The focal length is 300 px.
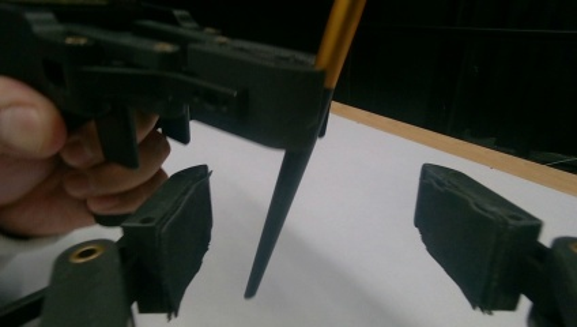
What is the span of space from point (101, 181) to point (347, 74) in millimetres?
1437

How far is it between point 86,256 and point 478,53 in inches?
61.58

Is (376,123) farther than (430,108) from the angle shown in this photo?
No

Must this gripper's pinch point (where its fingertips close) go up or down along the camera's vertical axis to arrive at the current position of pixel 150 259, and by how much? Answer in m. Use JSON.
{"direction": "down", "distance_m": 0.020}

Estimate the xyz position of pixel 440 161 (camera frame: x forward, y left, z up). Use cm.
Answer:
(36.3, -18.7, 0.2)

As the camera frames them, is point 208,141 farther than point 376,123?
No

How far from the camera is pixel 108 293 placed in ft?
0.208

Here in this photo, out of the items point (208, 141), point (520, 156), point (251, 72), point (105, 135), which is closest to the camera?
point (251, 72)

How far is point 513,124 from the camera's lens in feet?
5.735

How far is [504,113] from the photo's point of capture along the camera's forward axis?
1764 mm

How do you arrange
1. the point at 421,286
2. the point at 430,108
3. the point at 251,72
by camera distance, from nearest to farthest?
the point at 251,72, the point at 421,286, the point at 430,108

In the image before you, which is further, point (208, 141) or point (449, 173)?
point (208, 141)

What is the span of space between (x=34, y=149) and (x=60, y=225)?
0.349ft

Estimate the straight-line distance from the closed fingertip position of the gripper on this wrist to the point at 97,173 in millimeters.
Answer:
91

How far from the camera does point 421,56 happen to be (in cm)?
137.2

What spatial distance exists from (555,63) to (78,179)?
6.776 ft

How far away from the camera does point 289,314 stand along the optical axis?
193mm

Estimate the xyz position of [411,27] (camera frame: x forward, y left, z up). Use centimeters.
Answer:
(109.0, -45.8, 50.1)

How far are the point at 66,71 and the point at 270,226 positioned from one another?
7.8 cm

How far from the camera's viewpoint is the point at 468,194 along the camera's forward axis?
0.096 m

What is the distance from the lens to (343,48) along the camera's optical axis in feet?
0.217

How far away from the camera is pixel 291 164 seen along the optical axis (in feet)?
0.283

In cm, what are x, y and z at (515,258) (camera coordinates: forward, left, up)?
(8.2, -6.4, -2.7)

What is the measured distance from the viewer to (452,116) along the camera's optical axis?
56.06 inches

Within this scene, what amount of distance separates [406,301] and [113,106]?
204 millimetres

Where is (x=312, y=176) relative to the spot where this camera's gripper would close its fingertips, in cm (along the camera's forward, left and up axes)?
(23.0, -1.9, -0.9)

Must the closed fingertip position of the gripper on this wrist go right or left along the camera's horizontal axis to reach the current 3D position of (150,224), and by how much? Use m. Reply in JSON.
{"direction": "left", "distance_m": 0.046}
